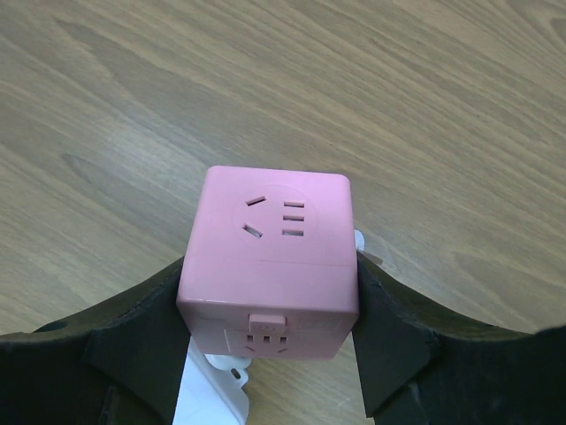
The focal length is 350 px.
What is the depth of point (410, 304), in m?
0.088
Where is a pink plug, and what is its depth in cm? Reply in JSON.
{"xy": [268, 287], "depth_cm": 11.2}
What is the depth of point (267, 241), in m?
0.119
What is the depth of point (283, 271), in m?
0.114
